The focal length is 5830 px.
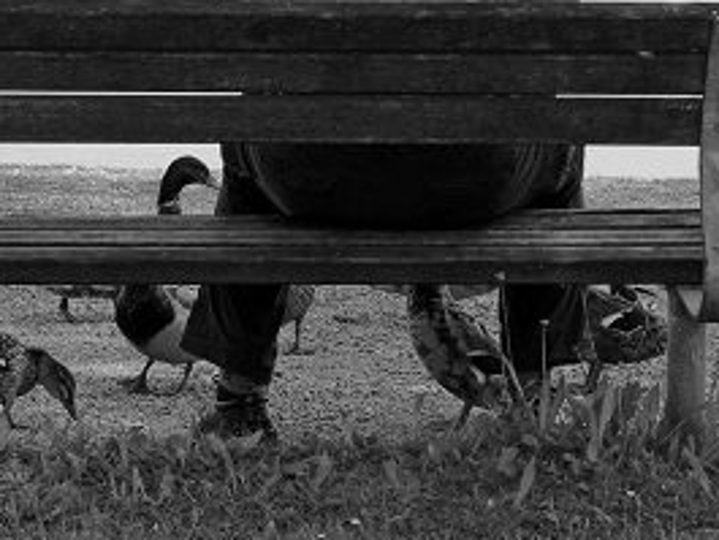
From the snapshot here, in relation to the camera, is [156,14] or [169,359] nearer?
[156,14]

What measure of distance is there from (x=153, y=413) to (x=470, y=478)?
3.81 m

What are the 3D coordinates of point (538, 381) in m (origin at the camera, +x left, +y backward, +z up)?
(-0.51, -16.64, -0.32)

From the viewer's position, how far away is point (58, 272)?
1443 cm

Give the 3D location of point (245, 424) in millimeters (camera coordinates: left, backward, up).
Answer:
(315, -16153, -428)

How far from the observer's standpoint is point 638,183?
29.0 meters

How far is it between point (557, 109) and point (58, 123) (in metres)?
1.30

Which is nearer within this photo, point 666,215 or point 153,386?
point 666,215

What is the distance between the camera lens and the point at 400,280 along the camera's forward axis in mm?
14750

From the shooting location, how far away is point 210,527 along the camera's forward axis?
14.2 meters

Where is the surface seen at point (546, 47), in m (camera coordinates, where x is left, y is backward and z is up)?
(-0.47, -14.66, 0.56)

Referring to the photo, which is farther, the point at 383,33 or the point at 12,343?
the point at 12,343

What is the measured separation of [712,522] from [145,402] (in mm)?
4720

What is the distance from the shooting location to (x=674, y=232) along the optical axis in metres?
15.3

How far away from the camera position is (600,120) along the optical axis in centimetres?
1488

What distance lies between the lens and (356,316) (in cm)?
2159

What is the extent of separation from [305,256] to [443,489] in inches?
26.7

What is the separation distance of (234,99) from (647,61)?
43.2 inches

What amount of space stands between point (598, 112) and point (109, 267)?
136cm

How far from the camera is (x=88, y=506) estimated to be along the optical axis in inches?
564

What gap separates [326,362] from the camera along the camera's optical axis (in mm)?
19800
